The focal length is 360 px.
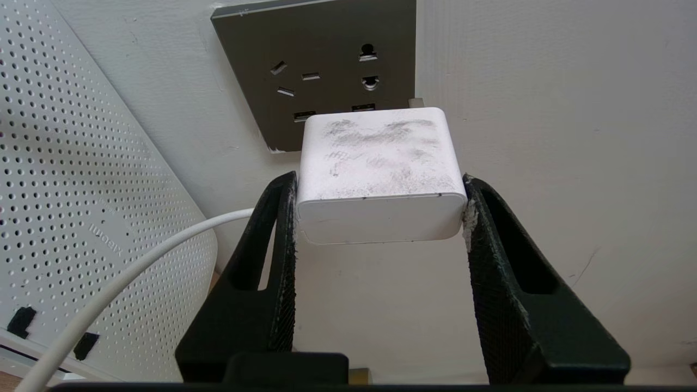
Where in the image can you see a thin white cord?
(125,278)

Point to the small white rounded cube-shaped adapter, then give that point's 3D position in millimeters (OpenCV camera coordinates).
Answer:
(378, 174), at (10, -8, 121)

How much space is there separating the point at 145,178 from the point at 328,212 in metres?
0.14

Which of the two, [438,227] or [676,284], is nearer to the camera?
[438,227]

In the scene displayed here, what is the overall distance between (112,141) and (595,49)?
23.4 centimetres

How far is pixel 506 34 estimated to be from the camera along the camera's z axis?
0.493ft

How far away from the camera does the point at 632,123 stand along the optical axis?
19.8cm

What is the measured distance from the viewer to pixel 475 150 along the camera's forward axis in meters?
0.21

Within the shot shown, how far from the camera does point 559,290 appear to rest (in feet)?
0.28

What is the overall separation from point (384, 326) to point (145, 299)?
13.74 inches

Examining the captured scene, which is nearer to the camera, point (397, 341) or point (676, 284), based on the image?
point (676, 284)

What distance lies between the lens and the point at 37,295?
131 millimetres

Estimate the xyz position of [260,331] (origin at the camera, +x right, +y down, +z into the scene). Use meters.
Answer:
(-0.019, 0.028, 0.074)

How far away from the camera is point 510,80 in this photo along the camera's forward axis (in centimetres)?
17.0

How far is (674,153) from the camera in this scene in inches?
8.75

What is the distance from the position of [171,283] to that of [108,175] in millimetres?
76

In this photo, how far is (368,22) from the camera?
14.0 centimetres

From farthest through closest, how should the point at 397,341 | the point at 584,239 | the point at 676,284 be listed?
the point at 397,341
the point at 676,284
the point at 584,239

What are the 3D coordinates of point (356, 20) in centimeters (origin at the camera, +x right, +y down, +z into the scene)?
(0.3, -7.0, 13.9)
